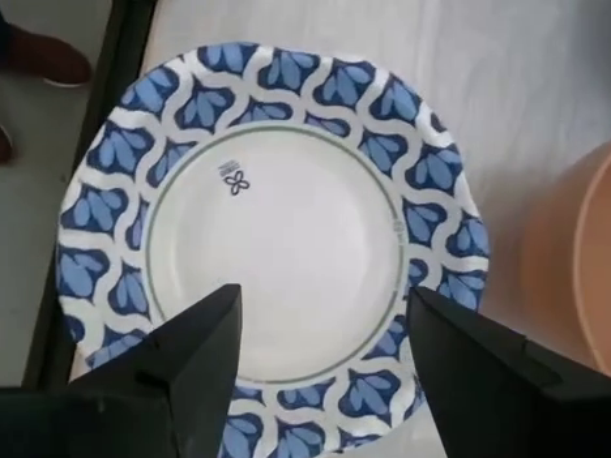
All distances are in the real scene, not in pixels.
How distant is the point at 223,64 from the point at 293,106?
44mm

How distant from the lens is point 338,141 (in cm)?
23.0

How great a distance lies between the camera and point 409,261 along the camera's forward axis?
228 millimetres

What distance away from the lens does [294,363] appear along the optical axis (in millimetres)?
216

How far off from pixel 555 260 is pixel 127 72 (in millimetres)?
243

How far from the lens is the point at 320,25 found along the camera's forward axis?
24.8 centimetres

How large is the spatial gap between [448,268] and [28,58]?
1025mm

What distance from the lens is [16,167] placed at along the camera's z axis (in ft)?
2.984

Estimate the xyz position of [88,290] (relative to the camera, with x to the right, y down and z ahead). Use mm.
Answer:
(-91, 26, 170)

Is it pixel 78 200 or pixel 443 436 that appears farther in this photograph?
pixel 78 200

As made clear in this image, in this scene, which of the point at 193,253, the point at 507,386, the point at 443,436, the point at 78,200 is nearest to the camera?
the point at 507,386

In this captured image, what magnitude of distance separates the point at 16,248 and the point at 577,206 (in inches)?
41.37

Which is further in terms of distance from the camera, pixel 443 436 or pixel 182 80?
pixel 182 80

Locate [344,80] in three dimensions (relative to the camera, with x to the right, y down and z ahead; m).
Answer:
(0.017, -0.069, 0.197)

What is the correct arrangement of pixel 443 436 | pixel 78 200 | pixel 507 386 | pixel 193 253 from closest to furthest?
pixel 507 386 < pixel 443 436 < pixel 78 200 < pixel 193 253

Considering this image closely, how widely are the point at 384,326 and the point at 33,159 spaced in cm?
98.0

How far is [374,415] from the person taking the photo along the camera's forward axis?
19.0cm

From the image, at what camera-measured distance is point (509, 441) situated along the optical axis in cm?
6.7

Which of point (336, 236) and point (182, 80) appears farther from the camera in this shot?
point (336, 236)

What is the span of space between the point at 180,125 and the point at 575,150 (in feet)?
0.802

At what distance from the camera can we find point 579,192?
0.668ft

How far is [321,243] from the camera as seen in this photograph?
233 mm

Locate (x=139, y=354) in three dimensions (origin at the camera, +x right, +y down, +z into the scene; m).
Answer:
(-0.027, 0.020, 0.067)
